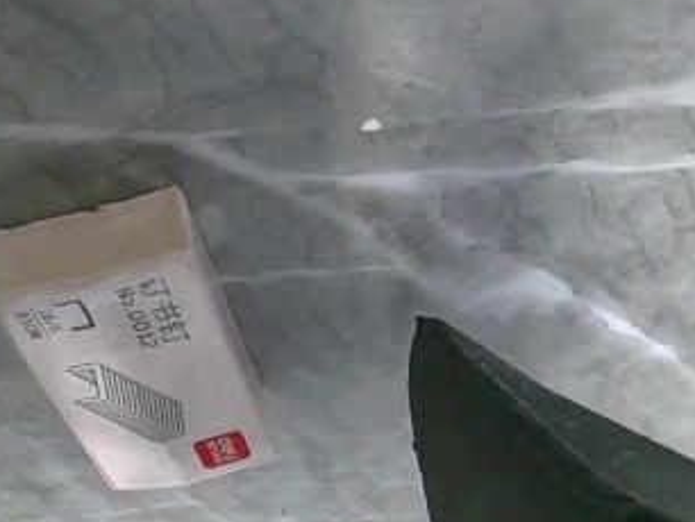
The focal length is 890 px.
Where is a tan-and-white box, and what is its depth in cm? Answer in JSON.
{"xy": [103, 296], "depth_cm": 12.5}
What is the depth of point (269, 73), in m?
0.119
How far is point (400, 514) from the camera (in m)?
0.204
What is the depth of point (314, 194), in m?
0.134
